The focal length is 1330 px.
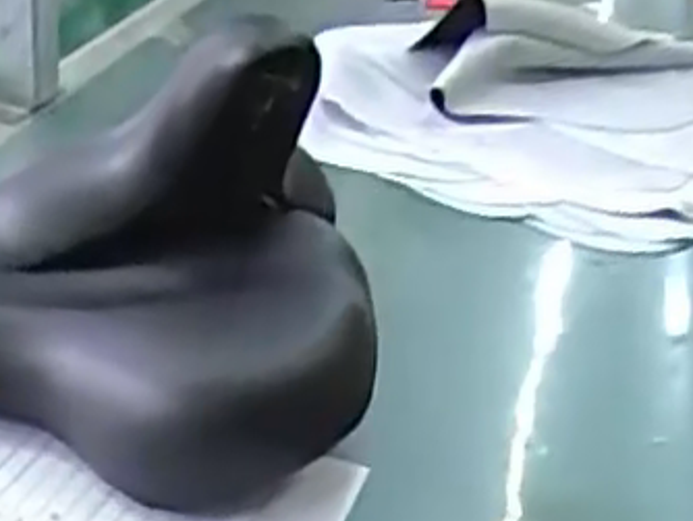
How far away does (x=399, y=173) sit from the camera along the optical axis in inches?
37.16

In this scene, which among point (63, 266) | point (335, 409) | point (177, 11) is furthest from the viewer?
point (177, 11)

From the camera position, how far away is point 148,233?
0.637 meters

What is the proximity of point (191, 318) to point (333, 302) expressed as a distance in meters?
0.063

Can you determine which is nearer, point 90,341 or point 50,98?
point 90,341

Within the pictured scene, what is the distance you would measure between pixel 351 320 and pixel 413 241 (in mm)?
297

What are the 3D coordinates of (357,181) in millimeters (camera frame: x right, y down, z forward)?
(8, -55, 929)

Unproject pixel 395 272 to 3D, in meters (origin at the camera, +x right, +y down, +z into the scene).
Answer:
(0.032, 0.008, 0.885)

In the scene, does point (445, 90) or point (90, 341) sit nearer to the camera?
point (90, 341)

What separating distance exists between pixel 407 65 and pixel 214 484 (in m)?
0.578

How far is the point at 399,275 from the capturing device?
34.86 inches

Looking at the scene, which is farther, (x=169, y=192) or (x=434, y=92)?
(x=434, y=92)

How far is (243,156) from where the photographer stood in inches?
24.11

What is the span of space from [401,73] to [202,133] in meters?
0.486

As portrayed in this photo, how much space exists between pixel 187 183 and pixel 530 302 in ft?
1.161

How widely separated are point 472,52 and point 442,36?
56 millimetres

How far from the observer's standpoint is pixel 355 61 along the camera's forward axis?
3.545 ft

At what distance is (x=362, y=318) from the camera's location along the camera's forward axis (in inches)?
23.26

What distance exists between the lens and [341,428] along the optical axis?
56.9 centimetres

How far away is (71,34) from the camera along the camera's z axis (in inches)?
92.91

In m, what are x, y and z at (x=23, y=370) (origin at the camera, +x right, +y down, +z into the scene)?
(-0.145, 0.049, 0.591)

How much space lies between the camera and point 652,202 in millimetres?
913

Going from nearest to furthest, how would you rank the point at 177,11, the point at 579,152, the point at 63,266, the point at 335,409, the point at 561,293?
the point at 335,409, the point at 63,266, the point at 561,293, the point at 579,152, the point at 177,11
